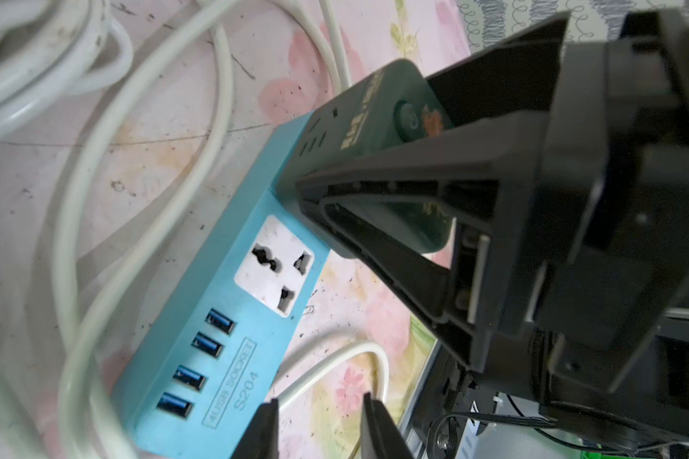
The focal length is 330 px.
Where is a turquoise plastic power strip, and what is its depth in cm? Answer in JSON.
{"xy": [190, 390], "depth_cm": 12.2}
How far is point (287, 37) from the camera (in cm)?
19.8
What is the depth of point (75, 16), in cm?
10.5
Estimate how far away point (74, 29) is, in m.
0.10
